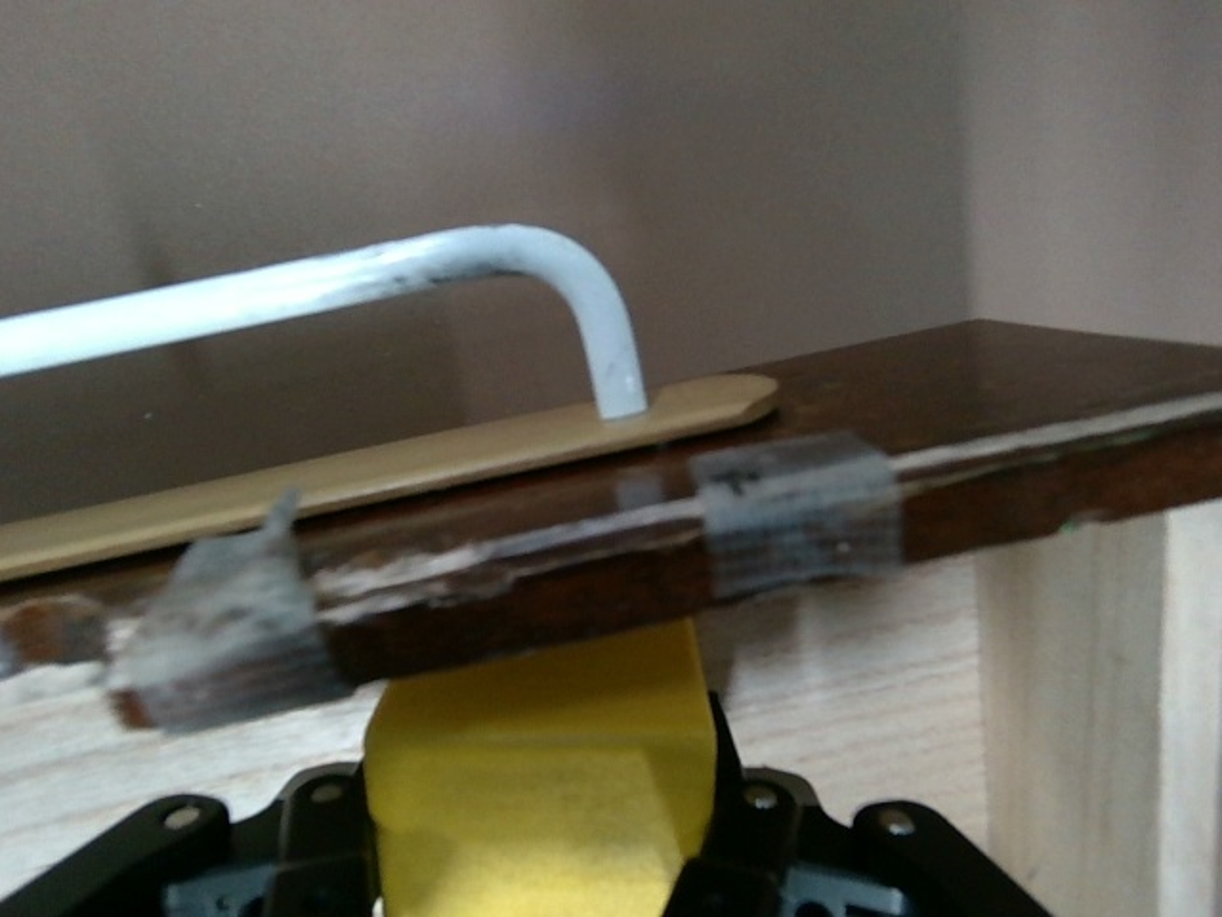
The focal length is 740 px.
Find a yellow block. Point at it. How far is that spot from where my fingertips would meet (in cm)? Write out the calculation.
Where the fingertips would meet: at (567, 730), depth ≈ 16.4 cm
Yellow block: at (541, 784), depth ≈ 10.7 cm
Forward = object depth - fingertip depth = 10.7 - 16.4 = -5.7 cm
Right of the fingertips ≈ 0.0 cm
Down from the fingertips ≈ -1.3 cm
Straight-line distance = sqrt(forward^2 + right^2 + down^2) = sqrt((-5.7)^2 + 0.0^2 + (-1.3)^2) = 5.8 cm
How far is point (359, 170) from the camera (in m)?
0.23
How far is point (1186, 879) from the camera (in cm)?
11.9
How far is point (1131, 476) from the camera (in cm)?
7.8
